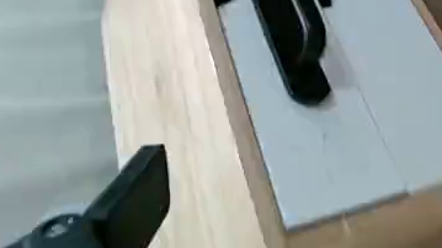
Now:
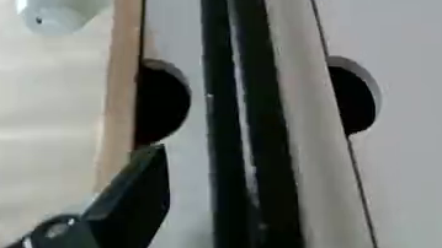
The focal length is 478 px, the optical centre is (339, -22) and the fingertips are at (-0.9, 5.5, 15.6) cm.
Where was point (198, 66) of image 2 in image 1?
out of view
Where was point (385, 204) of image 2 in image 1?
[350, 42]
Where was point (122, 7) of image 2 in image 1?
out of view
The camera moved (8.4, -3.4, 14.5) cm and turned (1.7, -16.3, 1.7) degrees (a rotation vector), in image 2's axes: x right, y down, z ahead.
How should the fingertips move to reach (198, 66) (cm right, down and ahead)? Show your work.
In image 1: out of view, so can't triangulate
Depth ≈ 20.2 cm
Right of the camera = (x - centre x) × depth / focal length = (198 - 339) × 20.2 / 478 = -6.0 cm
Down from the camera = (y - centre y) × depth / focal length = (66 - (-22)) × 20.2 / 478 = 3.7 cm
Offset = (right, down, depth) - fingertips = (-6.0, 3.7, 20.2) - (-0.9, 5.5, 15.6) = (-5.1, -1.8, 4.6) cm
Would closing now pinch that exact spot? no
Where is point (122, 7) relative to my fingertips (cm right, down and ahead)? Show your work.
In image 1: out of view, so can't triangulate
Depth ≈ 21.2 cm
Right of the camera = (x - centre x) × depth / focal length = (122 - 339) × 21.2 / 478 = -9.6 cm
Down from the camera = (y - centre y) × depth / focal length = (7 - (-22)) × 21.2 / 478 = 1.3 cm
Offset = (right, down, depth) - fingertips = (-9.6, 1.3, 21.2) - (-0.9, 5.5, 15.6) = (-8.7, -4.2, 5.6) cm
Would closing now pinch that exact spot? no
